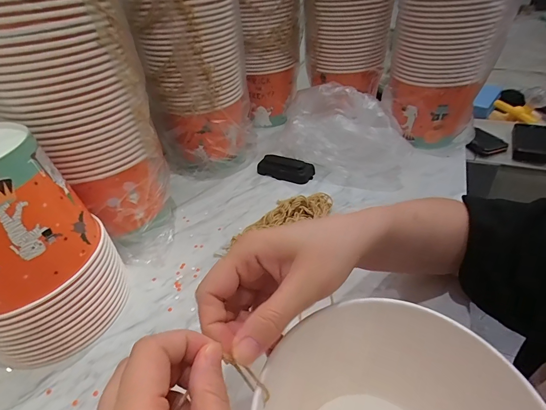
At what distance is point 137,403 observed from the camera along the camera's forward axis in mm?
136

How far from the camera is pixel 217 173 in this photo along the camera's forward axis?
622mm

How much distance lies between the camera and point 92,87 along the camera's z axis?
1.209 ft

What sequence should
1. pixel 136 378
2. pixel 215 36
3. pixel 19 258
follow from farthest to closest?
pixel 215 36
pixel 19 258
pixel 136 378

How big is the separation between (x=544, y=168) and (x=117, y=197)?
85.5cm

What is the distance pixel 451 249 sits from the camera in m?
0.344

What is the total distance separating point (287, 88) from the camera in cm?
75.0

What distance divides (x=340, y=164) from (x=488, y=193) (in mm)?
387

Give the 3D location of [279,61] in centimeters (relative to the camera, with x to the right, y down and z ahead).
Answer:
(1.5, -30.6, 68.6)

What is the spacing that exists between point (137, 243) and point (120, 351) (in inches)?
6.10

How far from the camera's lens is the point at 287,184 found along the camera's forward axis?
598 millimetres

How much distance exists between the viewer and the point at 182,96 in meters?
0.530

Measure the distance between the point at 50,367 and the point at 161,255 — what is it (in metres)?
0.179

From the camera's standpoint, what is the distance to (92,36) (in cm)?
34.3

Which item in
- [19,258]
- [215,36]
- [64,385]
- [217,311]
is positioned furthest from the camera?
[215,36]

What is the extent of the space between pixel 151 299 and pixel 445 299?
364mm

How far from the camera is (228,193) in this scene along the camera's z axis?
0.582 metres

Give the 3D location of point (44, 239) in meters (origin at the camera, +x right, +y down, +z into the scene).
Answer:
(-0.218, 0.033, 0.308)

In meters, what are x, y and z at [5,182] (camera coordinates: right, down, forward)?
(-0.229, -0.019, 0.276)

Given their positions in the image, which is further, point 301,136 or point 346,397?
point 301,136

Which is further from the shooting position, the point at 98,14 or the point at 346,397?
the point at 98,14

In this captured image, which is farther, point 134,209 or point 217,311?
point 134,209

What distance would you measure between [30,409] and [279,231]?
32.7cm
